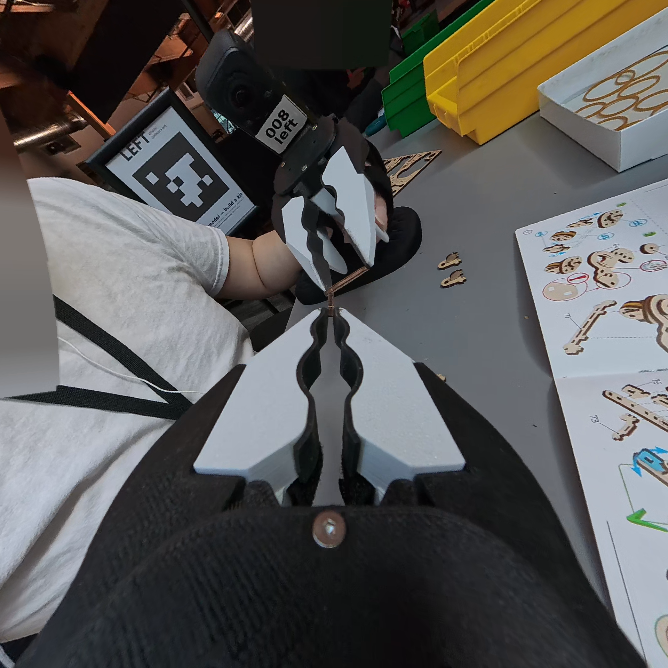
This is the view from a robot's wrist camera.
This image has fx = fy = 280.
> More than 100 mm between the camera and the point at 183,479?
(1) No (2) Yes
(1) No
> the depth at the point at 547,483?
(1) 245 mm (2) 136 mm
(2) 136 mm
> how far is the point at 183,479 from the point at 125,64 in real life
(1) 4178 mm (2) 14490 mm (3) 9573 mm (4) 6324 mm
(4) 6324 mm
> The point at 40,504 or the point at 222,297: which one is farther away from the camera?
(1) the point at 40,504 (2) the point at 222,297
(2) the point at 222,297
